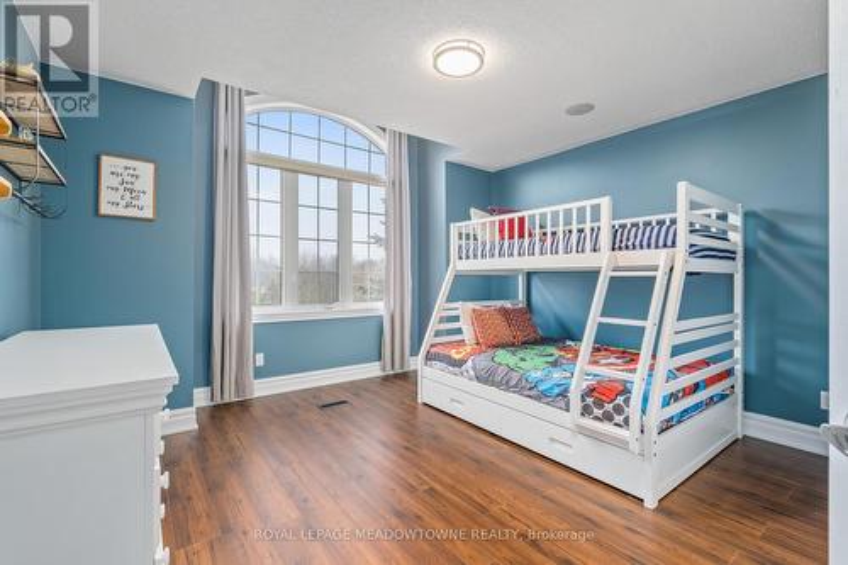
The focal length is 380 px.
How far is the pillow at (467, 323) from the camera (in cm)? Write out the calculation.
Edge pixels: (468, 302), (467, 343)
Real size ≈ 37.3 cm
Size in the image = √((468 - 467)² + (343 - 302)²) = 41 px
Distance = focal length × real size / size in the image = 380 × 37.3 / 41 = 345.7 cm
